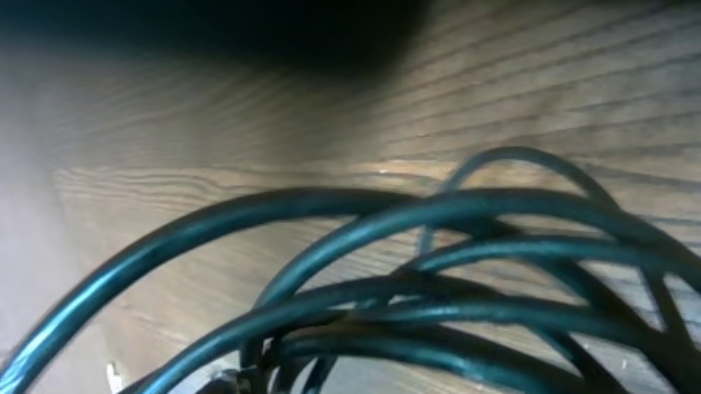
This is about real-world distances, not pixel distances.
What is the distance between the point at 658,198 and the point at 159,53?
12.83 inches

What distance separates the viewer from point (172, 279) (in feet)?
1.531

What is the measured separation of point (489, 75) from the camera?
0.553ft

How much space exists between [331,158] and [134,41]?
0.224 meters

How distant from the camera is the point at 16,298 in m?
0.731

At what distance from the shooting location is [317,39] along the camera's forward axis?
23.1 centimetres

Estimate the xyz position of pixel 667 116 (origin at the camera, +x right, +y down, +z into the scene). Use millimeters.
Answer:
(86, -22, 130)

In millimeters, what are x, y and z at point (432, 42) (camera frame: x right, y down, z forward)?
(30, -56, 183)

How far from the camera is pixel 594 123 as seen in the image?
145mm

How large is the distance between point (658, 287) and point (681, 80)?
6.1 centimetres

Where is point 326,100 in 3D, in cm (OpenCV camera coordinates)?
(-1.0, -4.5, 23.8)

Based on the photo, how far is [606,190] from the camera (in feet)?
0.483

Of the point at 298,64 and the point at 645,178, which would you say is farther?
the point at 298,64

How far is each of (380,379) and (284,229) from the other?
0.100 meters

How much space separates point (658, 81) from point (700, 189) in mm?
31

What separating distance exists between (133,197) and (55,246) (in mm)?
358

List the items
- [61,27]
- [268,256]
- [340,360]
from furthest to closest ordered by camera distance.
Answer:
1. [61,27]
2. [268,256]
3. [340,360]

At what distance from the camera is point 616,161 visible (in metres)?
0.143

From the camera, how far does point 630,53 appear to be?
133mm

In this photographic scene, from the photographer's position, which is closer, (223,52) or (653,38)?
(653,38)

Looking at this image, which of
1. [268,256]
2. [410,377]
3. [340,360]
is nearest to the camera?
[410,377]

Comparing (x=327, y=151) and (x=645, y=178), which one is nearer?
(x=645, y=178)

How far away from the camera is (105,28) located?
1.384ft
